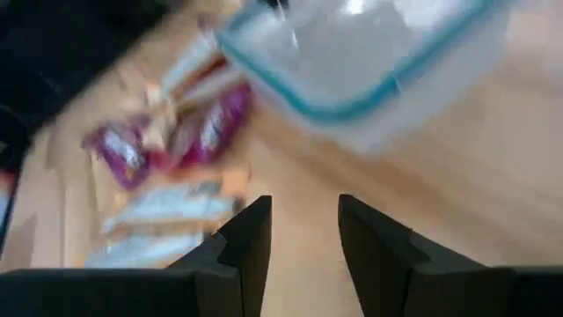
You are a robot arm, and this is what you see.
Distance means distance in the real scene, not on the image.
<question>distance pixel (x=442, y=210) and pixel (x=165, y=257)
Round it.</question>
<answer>0.17 meters.</answer>
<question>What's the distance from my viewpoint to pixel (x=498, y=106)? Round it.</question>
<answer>0.15 meters.</answer>
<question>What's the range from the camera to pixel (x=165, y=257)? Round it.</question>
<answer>0.19 meters.</answer>
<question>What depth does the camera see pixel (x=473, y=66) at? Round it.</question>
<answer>0.17 meters.</answer>
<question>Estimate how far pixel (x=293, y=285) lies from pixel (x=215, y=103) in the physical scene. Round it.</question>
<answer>0.19 meters.</answer>
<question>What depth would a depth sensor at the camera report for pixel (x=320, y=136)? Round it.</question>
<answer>0.20 meters.</answer>
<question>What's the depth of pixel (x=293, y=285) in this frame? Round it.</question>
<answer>0.15 meters.</answer>
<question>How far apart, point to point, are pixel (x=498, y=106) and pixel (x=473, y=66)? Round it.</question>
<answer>0.04 meters.</answer>
